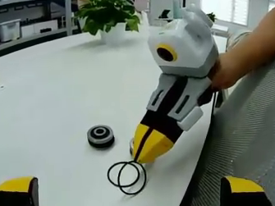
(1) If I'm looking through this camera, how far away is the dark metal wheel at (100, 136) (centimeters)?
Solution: It's about 26.1 centimeters away.
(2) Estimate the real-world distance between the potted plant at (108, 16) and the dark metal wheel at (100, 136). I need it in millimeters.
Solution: Looks like 750 millimeters.
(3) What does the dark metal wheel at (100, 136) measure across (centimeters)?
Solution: 4.1 centimeters or so.
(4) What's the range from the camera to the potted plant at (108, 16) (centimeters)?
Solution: Its depth is about 81.7 centimeters.
